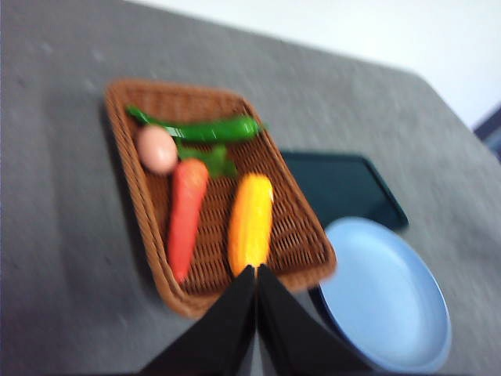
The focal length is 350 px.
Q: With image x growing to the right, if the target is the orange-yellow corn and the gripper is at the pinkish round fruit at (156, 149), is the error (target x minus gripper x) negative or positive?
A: positive
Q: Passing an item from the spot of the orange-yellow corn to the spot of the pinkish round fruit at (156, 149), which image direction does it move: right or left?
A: left
